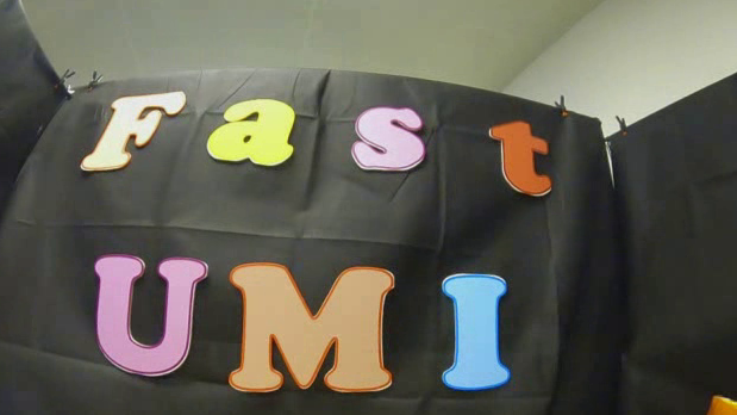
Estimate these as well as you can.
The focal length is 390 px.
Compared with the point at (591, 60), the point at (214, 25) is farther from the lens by 19.9 inches.
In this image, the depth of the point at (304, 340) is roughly 28.1 inches.
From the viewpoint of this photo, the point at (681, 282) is 23.7 inches away.
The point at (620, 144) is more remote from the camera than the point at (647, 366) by 11.9 inches.
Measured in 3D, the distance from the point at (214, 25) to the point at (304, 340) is 80.3 inches.
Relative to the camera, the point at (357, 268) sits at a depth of 30.7 inches.
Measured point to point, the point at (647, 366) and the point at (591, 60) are 54.5 inches apart.
